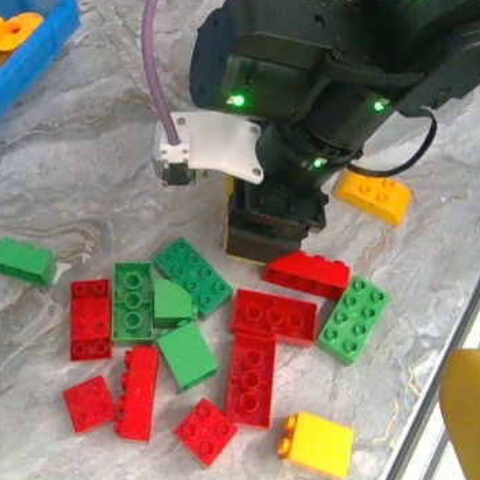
between the green lego at (x=30, y=263) and the red lego at (x=206, y=432), the one farther from the fingertips is the green lego.
Direction to move the gripper sideways, away from the green brick at (x=342, y=337): left.
The way the red lego at (x=206, y=432) must go, vertically in the frame, to land at the green brick at (x=342, y=337) is up.
